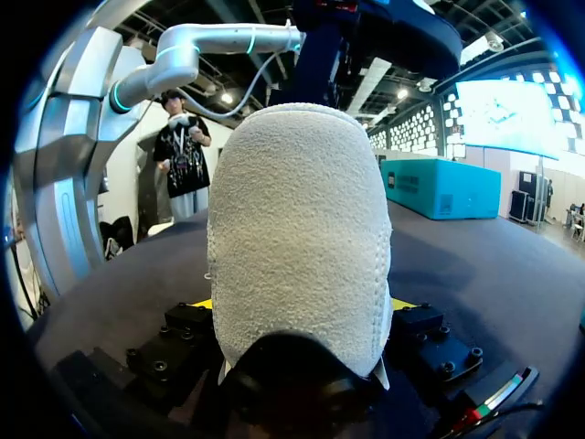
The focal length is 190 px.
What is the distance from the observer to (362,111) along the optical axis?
20.601 feet

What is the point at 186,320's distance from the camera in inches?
2.54

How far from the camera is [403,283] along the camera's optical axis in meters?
0.169

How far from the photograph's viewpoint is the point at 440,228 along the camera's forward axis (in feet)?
1.053

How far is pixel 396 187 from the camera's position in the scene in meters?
0.561

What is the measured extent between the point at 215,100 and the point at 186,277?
6.252 meters

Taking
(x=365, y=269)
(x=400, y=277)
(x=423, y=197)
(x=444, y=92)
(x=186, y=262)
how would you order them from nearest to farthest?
(x=365, y=269), (x=400, y=277), (x=186, y=262), (x=423, y=197), (x=444, y=92)

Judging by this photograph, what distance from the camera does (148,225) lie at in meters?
2.144

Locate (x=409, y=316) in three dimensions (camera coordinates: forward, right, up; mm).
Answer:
(69, 46, -40)

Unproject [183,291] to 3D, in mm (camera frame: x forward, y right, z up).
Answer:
(162, -126, -69)

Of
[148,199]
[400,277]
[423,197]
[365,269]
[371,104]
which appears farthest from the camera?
[371,104]

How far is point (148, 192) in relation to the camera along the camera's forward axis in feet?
6.745

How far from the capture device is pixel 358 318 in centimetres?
5.2

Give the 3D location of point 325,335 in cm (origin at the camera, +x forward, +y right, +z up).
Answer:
(5.0, 0.6, -3.3)

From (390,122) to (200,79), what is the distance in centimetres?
651.4

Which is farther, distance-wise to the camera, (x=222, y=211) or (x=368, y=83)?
(x=368, y=83)

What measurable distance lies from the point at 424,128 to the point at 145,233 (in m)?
7.749

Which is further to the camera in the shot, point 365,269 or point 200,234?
point 200,234

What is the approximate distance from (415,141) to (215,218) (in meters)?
7.180

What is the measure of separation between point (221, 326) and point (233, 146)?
6.3 cm

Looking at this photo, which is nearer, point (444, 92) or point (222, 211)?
point (222, 211)

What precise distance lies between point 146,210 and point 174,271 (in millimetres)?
2867

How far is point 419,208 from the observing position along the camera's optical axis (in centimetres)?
42.8
